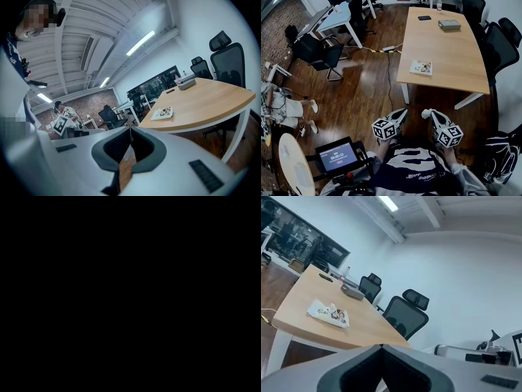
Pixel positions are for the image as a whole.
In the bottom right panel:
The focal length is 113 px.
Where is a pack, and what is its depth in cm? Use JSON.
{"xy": [328, 314], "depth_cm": 40.3}
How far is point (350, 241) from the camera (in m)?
3.030
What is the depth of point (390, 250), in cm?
321.0
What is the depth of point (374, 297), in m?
2.332
